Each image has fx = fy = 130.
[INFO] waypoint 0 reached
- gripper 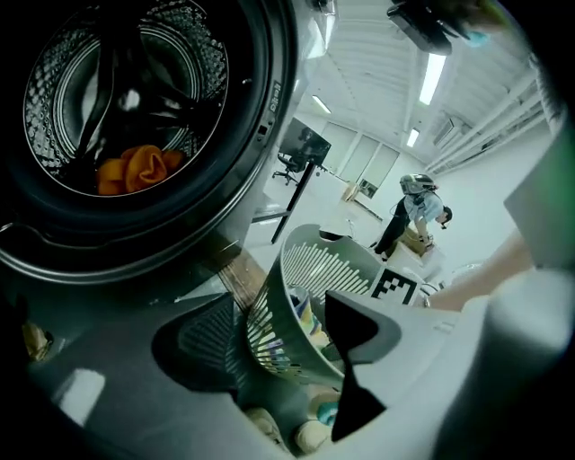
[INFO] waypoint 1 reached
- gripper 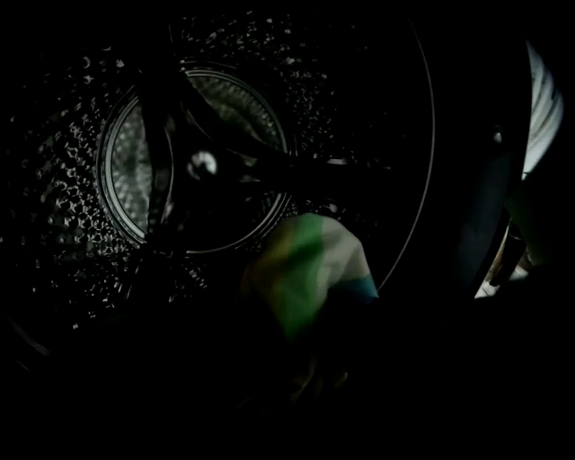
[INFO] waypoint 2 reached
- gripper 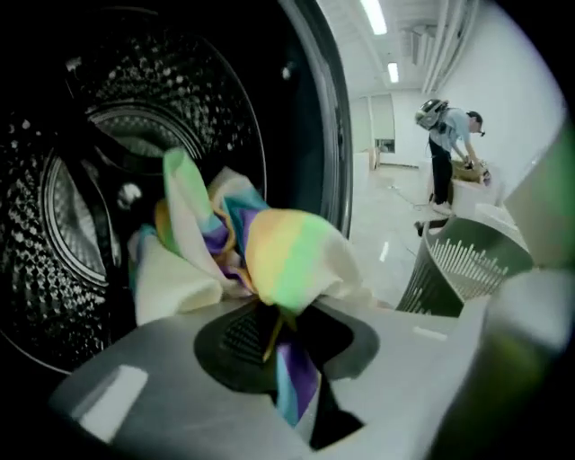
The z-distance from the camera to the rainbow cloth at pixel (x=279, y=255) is 9.7 centimeters.
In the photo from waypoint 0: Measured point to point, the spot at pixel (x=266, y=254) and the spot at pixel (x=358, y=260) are 77.8 centimeters apart.
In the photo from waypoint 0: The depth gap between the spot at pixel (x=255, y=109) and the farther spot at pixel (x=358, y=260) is 19.1 centimeters.
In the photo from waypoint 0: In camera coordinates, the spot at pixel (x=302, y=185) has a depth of 85.4 centimeters.
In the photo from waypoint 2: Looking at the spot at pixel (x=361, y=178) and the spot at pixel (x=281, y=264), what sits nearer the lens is the spot at pixel (x=281, y=264).
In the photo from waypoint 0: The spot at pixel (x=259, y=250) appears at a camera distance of 105.5 centimeters.
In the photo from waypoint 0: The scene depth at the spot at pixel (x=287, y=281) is 45.6 centimeters.
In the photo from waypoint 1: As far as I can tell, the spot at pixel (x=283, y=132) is 34.0 centimeters from the camera.
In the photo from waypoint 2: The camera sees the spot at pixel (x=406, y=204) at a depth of 150.6 centimeters.
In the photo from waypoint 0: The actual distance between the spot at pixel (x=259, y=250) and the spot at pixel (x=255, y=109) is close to 96.1 centimeters.
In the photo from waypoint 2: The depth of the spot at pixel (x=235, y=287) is 9.7 centimeters.
